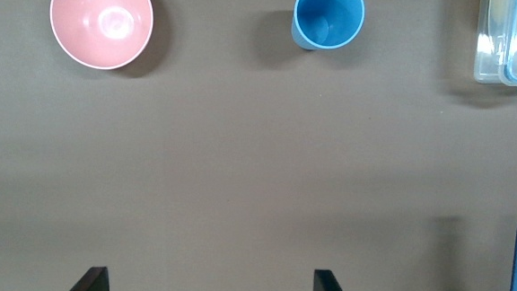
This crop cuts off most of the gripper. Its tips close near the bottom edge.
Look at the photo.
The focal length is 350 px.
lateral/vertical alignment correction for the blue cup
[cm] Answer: Right: 13.7 centimetres, up: 21.8 centimetres.
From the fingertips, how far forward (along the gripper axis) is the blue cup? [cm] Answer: 32.2 centimetres.
